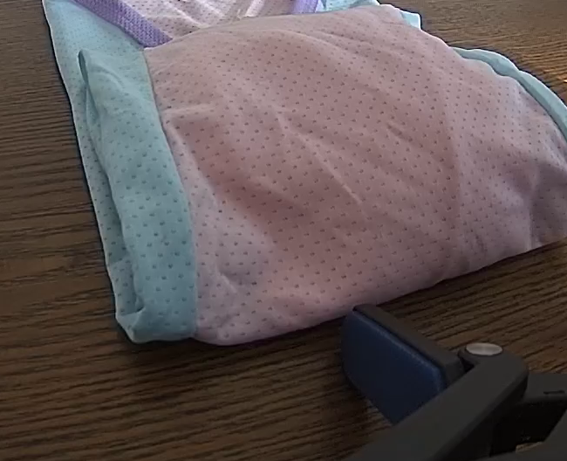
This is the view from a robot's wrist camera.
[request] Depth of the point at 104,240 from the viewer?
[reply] 0.175m.
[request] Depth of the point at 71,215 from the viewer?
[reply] 0.184m.
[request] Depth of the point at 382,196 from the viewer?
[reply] 0.168m.
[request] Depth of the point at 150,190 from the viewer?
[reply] 0.155m.
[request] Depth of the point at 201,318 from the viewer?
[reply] 0.150m.
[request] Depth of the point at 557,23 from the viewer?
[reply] 0.348m.
